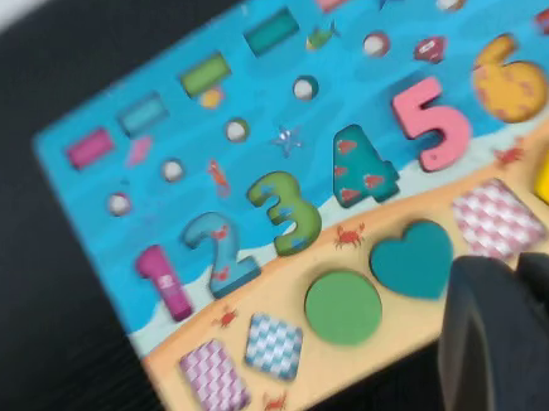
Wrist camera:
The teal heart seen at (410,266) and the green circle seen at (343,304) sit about 3.6 cm from each other.
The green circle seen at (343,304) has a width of 3.4 cm.
